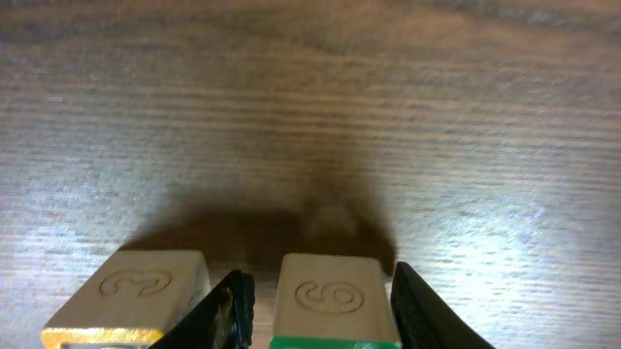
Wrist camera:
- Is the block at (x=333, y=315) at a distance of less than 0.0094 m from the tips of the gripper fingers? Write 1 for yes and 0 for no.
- 0
